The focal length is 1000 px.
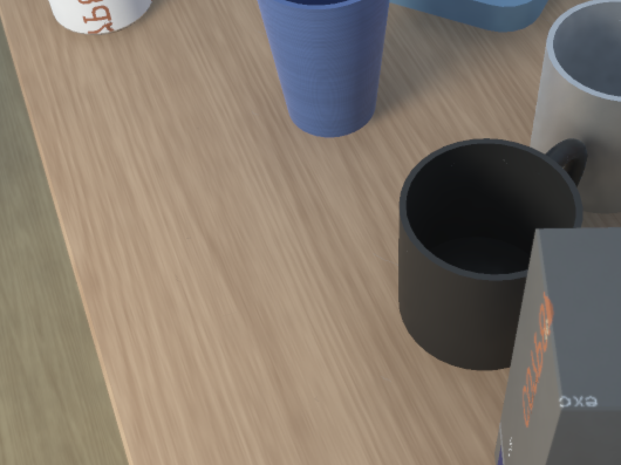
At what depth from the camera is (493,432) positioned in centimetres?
45.2

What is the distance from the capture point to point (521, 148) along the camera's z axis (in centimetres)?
45.3

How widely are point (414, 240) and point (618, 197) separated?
142 mm

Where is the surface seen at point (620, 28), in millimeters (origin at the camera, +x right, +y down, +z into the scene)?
(158, -104, 510)

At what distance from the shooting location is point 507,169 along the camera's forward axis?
467 millimetres

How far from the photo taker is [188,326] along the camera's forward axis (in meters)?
0.497

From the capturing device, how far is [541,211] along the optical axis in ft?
1.550

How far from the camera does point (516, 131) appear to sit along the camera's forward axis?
1.835 ft

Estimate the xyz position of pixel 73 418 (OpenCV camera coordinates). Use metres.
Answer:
(-0.326, 0.256, 1.373)

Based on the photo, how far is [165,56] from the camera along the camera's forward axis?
61.6 centimetres

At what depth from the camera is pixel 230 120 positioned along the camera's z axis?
580 millimetres

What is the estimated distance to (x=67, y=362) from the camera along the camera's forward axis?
4.684 ft

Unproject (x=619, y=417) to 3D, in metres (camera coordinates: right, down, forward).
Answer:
(0.085, 0.051, 0.279)
